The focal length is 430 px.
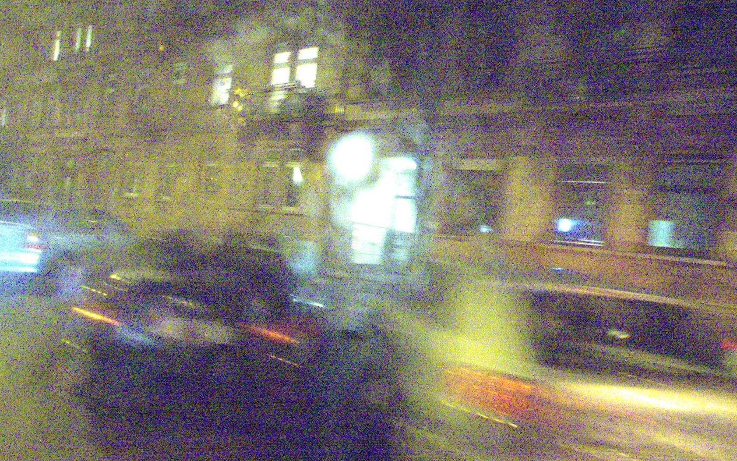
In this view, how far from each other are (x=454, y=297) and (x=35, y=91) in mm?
32589

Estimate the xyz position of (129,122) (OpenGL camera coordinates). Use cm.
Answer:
(-1119, 486, -2038)

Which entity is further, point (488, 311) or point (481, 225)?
point (481, 225)

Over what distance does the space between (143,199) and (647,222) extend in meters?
18.9

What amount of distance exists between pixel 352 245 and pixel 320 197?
1816 millimetres

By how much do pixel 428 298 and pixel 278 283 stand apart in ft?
3.45

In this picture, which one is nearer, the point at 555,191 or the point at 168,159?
the point at 555,191

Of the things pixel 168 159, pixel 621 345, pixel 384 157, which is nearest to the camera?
pixel 621 345

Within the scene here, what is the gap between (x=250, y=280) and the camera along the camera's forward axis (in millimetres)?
3216

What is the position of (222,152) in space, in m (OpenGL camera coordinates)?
(-5.68, 2.91, -16.90)

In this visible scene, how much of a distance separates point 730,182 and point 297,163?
11.6 meters

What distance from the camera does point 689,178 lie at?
11246 millimetres

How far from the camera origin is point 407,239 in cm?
1761

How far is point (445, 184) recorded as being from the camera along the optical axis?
12.0 meters

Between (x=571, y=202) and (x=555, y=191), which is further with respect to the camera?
(x=571, y=202)

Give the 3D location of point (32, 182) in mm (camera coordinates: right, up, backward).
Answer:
(-19529, 2687, -25147)

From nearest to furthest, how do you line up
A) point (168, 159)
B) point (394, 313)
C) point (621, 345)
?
point (621, 345) < point (394, 313) < point (168, 159)

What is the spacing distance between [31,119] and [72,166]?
516cm

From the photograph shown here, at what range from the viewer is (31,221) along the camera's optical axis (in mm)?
6592

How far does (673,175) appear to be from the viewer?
11.3 meters

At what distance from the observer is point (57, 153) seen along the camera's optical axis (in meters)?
23.7

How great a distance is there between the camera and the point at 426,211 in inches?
328

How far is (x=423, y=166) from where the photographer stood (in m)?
8.31
